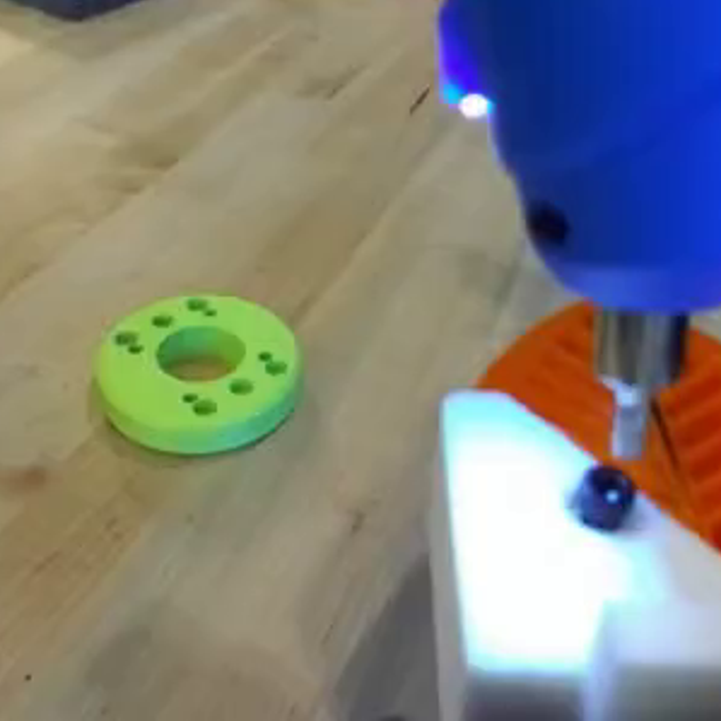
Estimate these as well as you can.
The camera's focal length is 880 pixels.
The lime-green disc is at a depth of 404 millimeters.
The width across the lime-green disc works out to 86 millimeters.
